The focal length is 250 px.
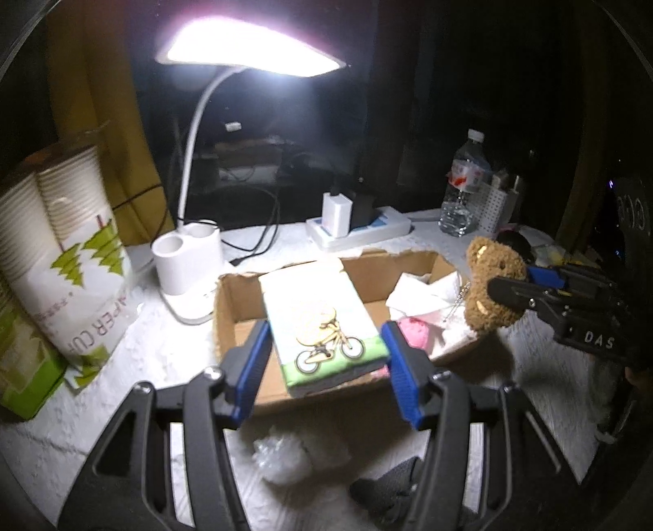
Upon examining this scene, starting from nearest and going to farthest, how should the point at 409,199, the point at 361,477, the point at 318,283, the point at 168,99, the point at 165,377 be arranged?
1. the point at 318,283
2. the point at 361,477
3. the point at 165,377
4. the point at 168,99
5. the point at 409,199

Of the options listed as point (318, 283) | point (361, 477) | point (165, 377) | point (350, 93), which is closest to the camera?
point (318, 283)

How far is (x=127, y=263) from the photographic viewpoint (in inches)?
8.30

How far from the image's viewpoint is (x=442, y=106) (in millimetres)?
460

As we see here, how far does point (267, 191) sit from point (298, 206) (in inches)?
2.48

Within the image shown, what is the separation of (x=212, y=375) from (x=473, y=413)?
0.090 metres

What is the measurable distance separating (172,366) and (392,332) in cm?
22.3

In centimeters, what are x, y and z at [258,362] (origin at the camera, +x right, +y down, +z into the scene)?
(-2.6, 4.0, 9.3)

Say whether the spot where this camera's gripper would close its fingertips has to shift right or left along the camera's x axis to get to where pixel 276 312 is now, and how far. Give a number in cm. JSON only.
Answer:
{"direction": "left", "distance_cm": 2.2}

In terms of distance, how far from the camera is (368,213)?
404 mm

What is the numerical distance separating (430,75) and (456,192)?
28.3cm

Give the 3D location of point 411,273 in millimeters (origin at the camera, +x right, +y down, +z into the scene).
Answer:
(110, 13, 303)

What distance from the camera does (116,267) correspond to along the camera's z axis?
0.193m

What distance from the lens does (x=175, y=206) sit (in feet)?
1.147

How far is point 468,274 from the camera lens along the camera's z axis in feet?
1.237

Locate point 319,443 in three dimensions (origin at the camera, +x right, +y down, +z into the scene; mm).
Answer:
(-4, 133, 149)

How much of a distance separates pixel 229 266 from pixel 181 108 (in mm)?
245

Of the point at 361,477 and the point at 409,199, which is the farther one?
the point at 409,199

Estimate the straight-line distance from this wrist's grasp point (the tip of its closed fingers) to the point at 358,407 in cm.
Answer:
12.5

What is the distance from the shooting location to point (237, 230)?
40.3cm

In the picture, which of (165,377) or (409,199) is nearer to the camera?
(165,377)

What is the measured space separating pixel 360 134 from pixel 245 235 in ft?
0.867

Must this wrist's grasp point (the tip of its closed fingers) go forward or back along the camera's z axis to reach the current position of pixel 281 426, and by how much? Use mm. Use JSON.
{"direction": "forward", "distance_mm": 28}

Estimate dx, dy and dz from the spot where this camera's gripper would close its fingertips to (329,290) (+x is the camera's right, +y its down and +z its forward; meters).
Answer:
(0.003, -0.022, -0.007)

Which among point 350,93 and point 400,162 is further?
point 400,162

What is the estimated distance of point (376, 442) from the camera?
174 mm

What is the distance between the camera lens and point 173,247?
261 mm
